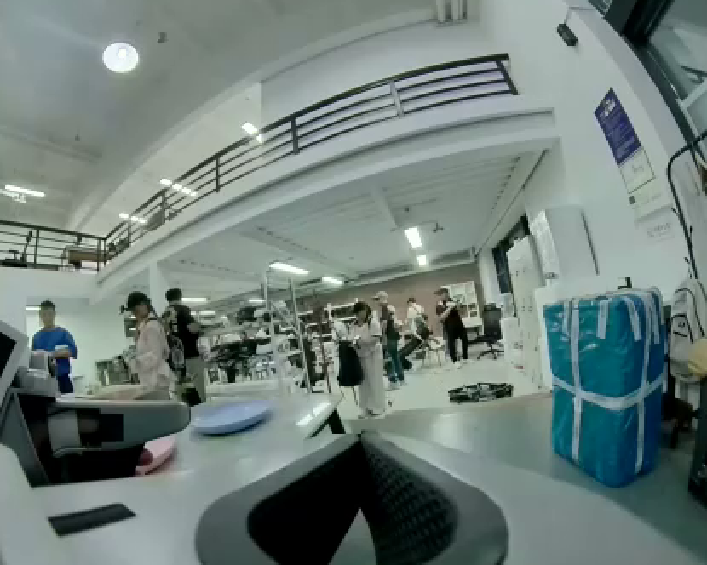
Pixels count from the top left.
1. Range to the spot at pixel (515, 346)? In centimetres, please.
Depth: 386.8 centimetres.
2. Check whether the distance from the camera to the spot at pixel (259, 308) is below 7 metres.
yes
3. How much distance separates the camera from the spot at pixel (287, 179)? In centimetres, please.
Close to 273.6 centimetres.
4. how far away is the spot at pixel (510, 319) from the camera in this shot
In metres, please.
4.046 metres.
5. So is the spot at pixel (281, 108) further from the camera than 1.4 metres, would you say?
yes
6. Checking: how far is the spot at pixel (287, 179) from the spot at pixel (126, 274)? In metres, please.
About 3.586 metres, straight-line.
